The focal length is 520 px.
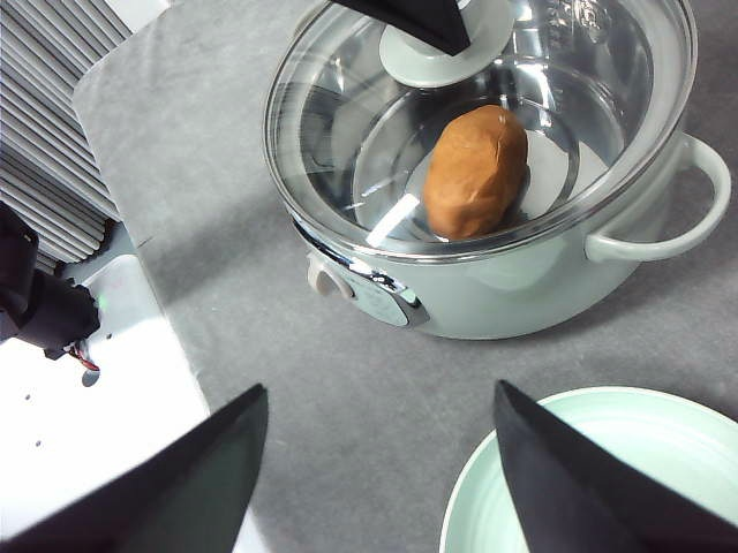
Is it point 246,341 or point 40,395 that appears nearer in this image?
point 246,341

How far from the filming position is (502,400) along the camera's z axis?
119 millimetres

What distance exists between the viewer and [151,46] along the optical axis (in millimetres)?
669

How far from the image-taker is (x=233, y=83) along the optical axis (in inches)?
23.04

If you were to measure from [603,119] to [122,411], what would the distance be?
0.43 m

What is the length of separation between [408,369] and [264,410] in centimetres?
26.5

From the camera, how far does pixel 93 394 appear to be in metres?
0.46

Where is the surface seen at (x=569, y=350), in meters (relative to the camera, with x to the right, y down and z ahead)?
(0.127, 0.051, 0.349)

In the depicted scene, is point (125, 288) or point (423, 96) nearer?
point (423, 96)

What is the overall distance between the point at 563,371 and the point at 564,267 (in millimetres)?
105

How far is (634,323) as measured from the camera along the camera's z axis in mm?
344

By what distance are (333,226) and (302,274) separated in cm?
15.5

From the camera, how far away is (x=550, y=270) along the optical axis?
0.27 metres

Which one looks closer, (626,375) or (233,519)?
(233,519)

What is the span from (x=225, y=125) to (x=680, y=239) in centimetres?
46.5

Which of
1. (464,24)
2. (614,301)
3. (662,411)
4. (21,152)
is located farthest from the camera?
(21,152)

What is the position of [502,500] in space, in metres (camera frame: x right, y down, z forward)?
(0.074, 0.137, 0.317)

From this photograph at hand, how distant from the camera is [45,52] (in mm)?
1188

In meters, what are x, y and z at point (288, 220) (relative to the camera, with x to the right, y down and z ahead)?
(-0.083, -0.050, 0.476)

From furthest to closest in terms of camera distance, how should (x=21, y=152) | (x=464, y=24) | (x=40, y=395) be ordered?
(x=21, y=152)
(x=40, y=395)
(x=464, y=24)

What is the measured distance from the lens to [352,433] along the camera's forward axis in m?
0.37

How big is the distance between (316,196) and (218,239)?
210mm

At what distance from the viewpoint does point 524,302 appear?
29.3 cm
